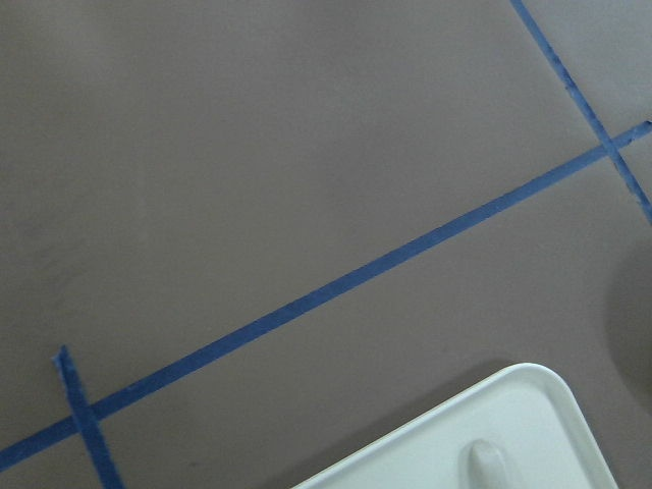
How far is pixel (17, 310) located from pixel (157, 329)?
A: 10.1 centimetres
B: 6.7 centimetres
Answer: B
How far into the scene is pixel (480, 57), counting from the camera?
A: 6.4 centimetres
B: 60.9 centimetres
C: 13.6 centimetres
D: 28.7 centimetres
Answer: D
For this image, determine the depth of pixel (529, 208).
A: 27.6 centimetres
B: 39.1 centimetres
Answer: A
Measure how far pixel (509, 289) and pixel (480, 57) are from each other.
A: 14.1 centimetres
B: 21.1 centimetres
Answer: A
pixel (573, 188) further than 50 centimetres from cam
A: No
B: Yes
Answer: A
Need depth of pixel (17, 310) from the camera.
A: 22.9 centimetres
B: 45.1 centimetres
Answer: A
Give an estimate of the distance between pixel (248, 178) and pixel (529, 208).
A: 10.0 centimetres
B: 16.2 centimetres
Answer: B
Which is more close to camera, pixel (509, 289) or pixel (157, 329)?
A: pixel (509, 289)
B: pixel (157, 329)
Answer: B
